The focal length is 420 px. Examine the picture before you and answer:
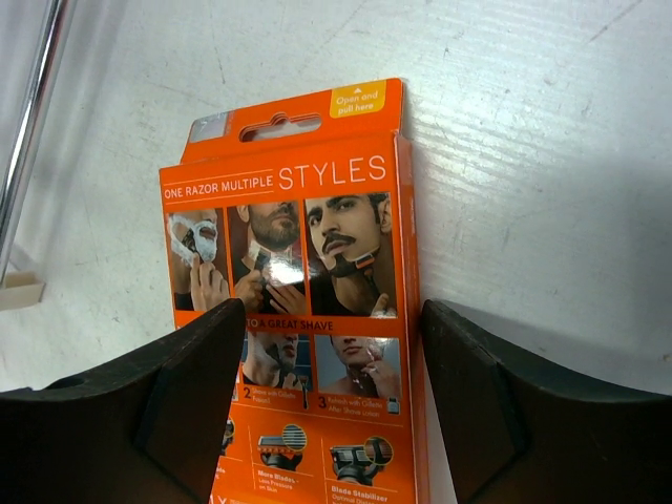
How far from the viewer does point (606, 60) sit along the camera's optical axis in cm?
12.2

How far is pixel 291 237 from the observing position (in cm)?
14.0

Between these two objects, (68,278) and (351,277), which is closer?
(351,277)

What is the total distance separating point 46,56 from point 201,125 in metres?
0.115

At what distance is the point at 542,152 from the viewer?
0.433ft

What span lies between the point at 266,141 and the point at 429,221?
67 millimetres

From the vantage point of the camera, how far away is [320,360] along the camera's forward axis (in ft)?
0.460

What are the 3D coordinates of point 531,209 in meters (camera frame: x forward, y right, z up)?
(0.135, 0.065, 0.013)

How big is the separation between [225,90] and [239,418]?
136 mm

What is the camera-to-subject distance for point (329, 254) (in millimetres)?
135

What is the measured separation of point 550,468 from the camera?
6.2 cm

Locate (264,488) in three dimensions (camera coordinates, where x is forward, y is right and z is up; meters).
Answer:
(0.157, -0.027, -0.091)

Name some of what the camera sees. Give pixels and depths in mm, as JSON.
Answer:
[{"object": "box", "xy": [305, 210], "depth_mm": 136}]

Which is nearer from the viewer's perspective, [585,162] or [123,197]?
[585,162]

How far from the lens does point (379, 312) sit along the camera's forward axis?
130 millimetres

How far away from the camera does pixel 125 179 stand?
0.208 metres

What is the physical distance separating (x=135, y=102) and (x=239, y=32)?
6.7 cm

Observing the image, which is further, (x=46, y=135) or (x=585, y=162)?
(x=46, y=135)
